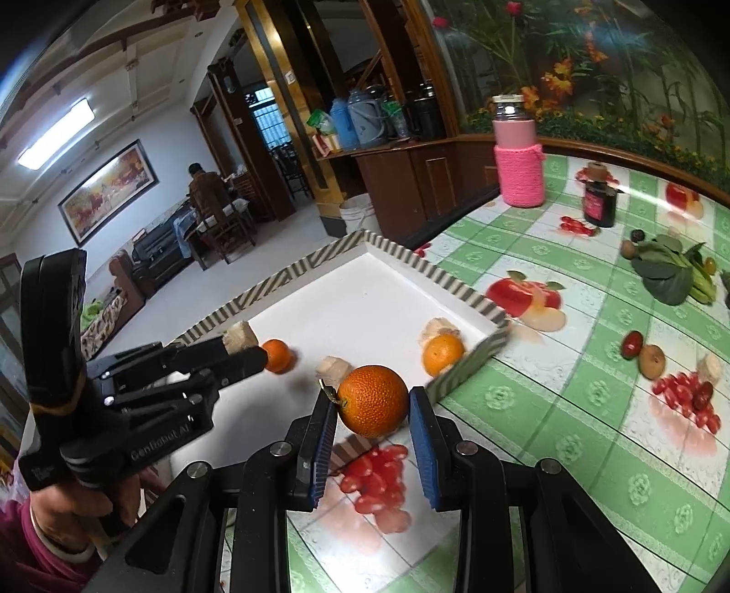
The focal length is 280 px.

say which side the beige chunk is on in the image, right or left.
Left

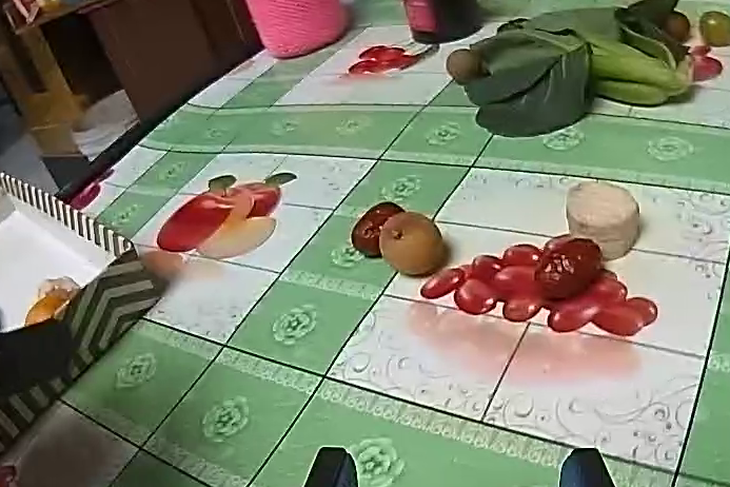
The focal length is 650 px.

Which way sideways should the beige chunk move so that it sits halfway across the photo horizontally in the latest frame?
Left

